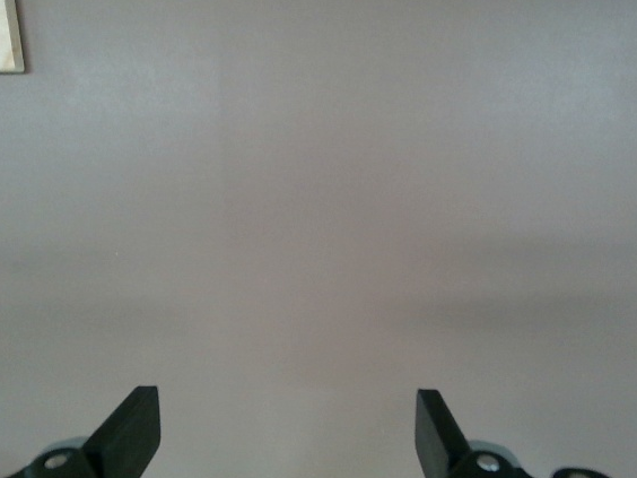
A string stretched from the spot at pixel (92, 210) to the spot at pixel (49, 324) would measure 17.3 cm.
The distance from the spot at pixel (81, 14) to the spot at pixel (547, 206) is 59.7 cm.
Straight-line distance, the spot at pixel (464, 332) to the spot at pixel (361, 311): 13.9 cm.
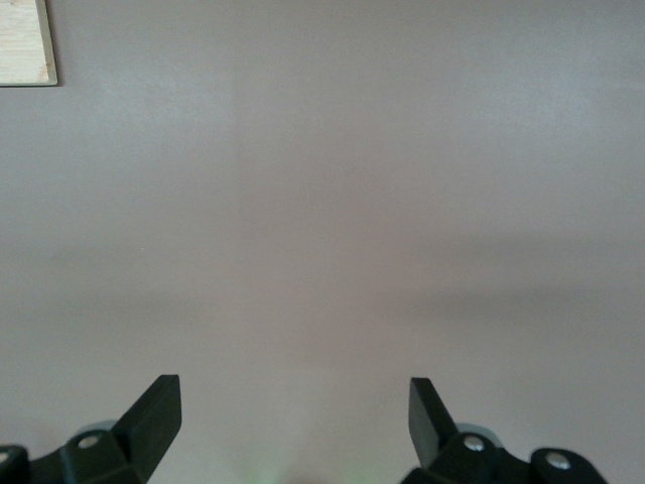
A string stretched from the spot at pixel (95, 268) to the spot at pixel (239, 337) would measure 23.3 cm.
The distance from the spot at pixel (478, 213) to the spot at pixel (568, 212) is 12.5 cm.
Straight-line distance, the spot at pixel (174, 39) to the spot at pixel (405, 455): 69.8 cm.
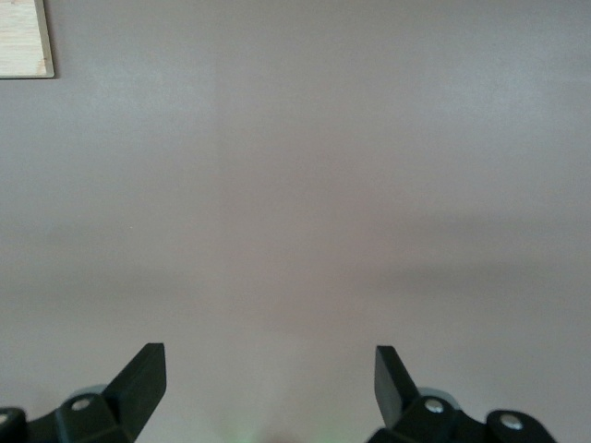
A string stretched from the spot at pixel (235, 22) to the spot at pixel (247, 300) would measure 41.3 cm.
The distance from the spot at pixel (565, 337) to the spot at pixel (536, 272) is 13.1 cm.
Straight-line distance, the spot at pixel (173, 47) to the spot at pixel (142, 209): 24.1 cm.
